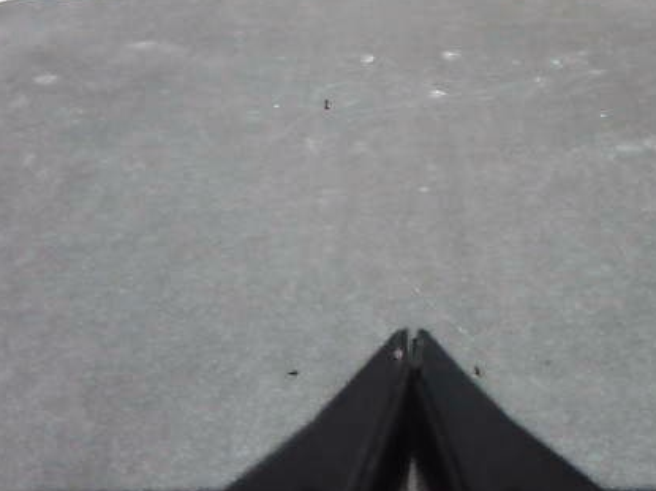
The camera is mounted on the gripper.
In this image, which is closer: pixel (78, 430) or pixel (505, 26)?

pixel (78, 430)

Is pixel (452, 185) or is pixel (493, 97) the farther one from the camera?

pixel (493, 97)

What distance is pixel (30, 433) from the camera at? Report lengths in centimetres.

28.1

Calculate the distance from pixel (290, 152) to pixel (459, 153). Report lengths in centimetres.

10.2

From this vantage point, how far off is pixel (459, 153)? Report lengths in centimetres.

41.7

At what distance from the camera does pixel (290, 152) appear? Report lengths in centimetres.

43.6

